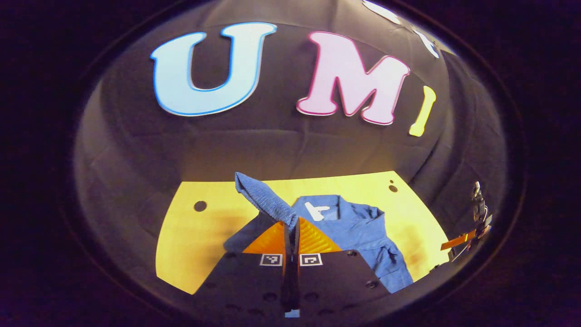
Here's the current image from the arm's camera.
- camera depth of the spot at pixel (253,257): 69mm.
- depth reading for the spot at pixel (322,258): 69mm.
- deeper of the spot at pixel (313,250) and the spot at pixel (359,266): The spot at pixel (313,250).
